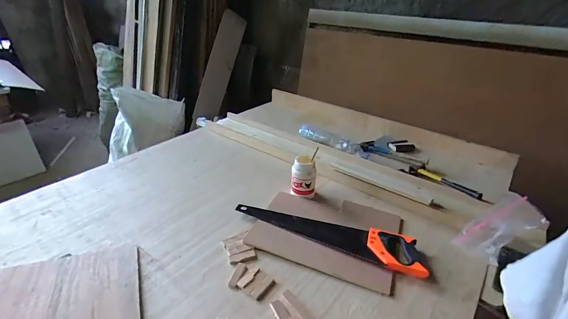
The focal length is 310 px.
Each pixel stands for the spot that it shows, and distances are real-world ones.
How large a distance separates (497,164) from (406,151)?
318 millimetres

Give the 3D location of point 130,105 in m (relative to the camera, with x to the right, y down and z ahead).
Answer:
(-0.947, -0.331, 1.916)

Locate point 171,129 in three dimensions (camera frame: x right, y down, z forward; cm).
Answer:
(-74.3, -20.0, 205.4)

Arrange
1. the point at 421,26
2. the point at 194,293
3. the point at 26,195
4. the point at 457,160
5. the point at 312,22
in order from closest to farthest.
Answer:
the point at 194,293
the point at 26,195
the point at 457,160
the point at 421,26
the point at 312,22

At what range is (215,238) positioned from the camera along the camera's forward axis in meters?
0.847

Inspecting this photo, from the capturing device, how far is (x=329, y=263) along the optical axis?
768 millimetres

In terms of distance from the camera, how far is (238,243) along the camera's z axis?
2.653 ft

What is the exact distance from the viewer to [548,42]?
116.7 centimetres

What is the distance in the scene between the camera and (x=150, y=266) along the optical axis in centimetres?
76.4

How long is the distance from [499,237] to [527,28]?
868mm

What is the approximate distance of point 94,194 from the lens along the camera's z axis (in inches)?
39.66

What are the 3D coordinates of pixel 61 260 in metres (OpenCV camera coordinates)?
(-0.527, 0.239, 0.738)

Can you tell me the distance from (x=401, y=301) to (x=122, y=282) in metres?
0.621

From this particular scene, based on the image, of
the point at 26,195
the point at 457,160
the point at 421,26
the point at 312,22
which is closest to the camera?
the point at 26,195

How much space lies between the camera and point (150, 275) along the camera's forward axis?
74.0 centimetres

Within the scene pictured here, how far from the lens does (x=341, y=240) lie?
82.3 centimetres

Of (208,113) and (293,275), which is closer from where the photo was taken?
(293,275)

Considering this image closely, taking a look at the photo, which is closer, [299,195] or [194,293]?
[194,293]

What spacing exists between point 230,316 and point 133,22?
2.228 metres

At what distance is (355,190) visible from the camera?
3.425 ft

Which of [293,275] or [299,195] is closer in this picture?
[293,275]

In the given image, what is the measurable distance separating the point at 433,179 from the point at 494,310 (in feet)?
1.517

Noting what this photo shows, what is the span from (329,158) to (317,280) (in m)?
0.516
